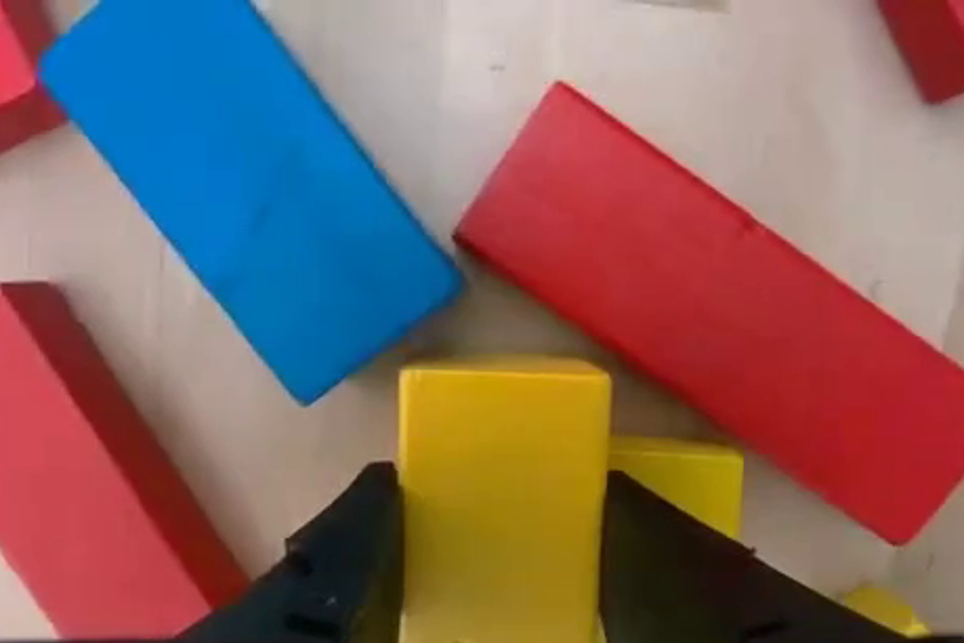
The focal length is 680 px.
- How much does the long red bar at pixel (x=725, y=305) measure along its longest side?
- 8.9cm.
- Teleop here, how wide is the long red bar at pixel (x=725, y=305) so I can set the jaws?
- 2.9cm.
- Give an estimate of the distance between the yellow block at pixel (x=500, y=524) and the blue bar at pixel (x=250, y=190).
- 6.0cm.
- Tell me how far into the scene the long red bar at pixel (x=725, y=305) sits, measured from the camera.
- 10.9cm.
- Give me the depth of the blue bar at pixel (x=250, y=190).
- 9.9cm.
